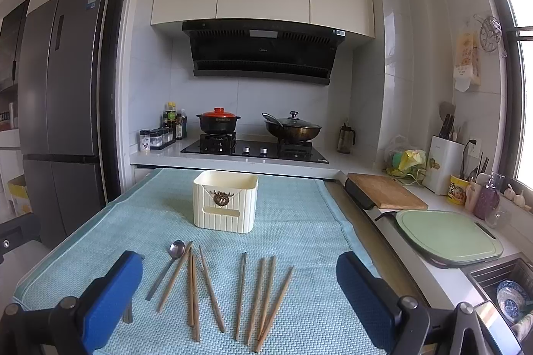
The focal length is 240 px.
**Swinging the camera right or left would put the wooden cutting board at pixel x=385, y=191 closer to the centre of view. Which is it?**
right

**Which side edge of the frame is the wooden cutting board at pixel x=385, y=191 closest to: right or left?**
right

